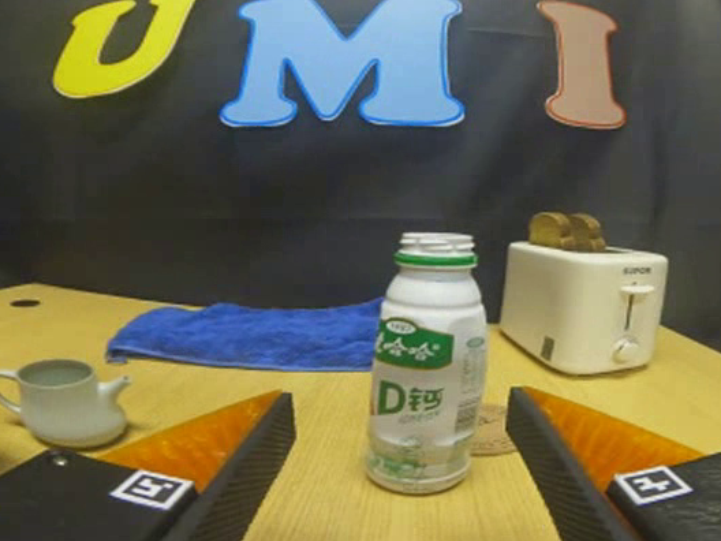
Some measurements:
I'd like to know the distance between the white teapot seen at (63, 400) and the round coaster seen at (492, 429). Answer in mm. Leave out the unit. 323
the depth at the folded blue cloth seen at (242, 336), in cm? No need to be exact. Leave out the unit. 46
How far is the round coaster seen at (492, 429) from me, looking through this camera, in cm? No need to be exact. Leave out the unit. 30
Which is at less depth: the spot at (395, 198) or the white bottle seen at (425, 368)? white bottle seen at (425, 368)
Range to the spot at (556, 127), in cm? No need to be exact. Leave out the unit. 56
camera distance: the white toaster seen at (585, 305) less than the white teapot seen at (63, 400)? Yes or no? no
